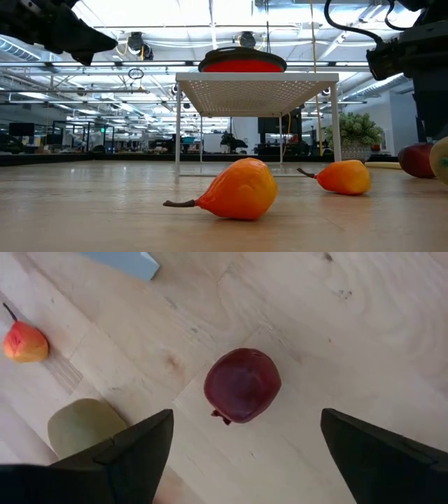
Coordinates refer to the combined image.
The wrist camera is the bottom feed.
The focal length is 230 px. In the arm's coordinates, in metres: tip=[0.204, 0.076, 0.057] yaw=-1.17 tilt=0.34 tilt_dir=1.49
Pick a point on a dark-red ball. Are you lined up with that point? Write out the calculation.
Dark-red ball: pixel (243, 385)
Going straight down, the gripper lands at: (255, 404)
Gap right in the picture ≈ -0.007 m
Gap up in the picture ≈ 0.011 m
Picture right, in the arm's axes = (cos(yaw), sin(yaw)) = (cos(-1.17), sin(-1.17)) = (0.390, -0.921)
Picture up, in the arm's axes = (-sin(yaw), cos(yaw)) = (0.921, 0.390)
Move = gap right * picture right + gap up * picture up = -0.007 * (0.390, -0.921) + 0.011 * (0.921, 0.390) = (0.007, 0.011) m
New position = tip + move = (0.204, 0.076) + (0.007, 0.011) = (0.211, 0.087) m
Length of the move = sqrt(0.007^2 + 0.011^2) = 0.013 m
Lined up (within 0.02 m)? 0.013 < 0.02, so yes
